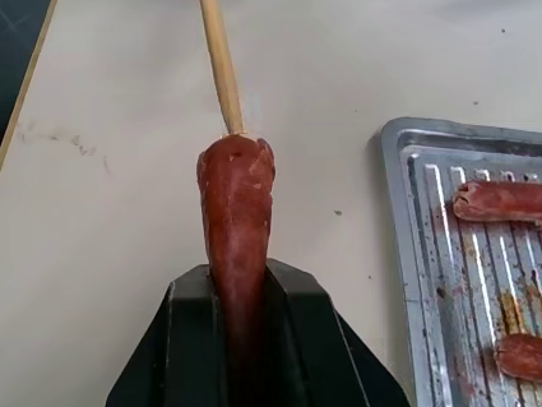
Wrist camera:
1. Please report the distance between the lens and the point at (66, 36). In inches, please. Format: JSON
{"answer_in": 10.1}
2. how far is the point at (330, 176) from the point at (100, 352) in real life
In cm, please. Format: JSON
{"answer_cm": 13.1}
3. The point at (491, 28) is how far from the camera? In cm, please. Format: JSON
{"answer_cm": 31.7}
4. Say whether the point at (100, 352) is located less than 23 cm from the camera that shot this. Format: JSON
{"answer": true}
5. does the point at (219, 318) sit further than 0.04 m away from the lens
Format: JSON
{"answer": true}
